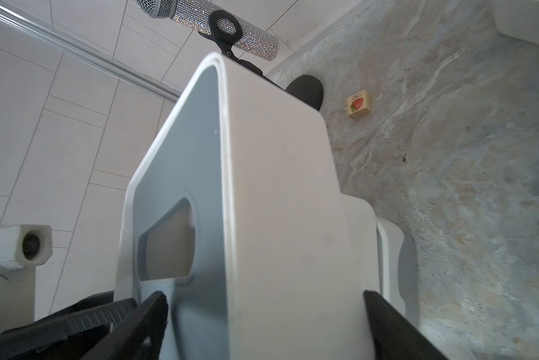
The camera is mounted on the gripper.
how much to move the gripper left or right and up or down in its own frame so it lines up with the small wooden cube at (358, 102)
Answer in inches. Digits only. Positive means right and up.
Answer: [5.6, 1.1]
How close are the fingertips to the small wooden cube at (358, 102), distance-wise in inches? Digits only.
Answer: 12.7
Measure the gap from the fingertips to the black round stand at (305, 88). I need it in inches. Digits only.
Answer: 16.1
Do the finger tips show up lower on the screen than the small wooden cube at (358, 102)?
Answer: yes
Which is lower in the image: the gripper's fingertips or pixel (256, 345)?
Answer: pixel (256, 345)
